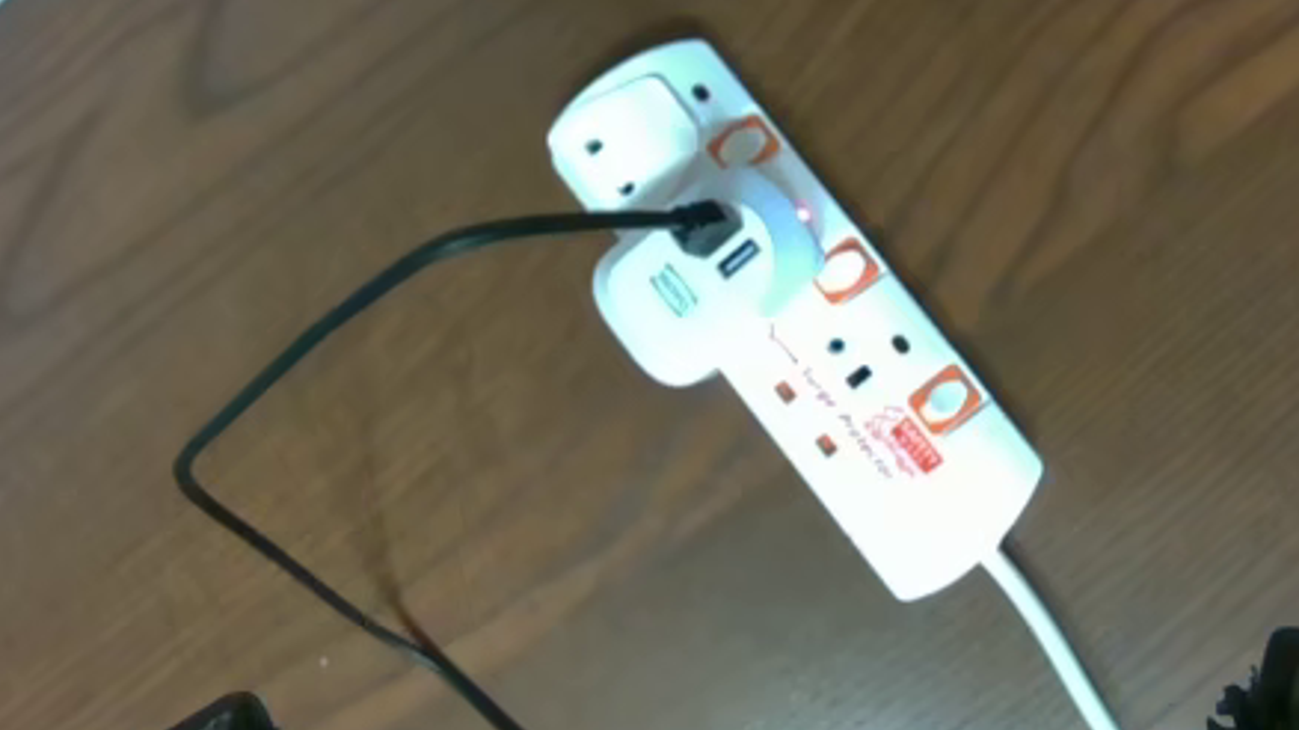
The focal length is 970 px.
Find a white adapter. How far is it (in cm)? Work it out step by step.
Pixel: (778, 310)
Opposite edges: (584, 94), (970, 567)
Span in the image = √((970 - 584)² + (567 - 94)²) = 611 px
Real span ≈ 20.5 cm
Distance from the camera = focal length · real span / span in the image = 970 · 20.5 / 611 = 32.5 cm
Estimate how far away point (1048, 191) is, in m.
0.332
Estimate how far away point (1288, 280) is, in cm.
32.0
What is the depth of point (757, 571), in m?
0.347
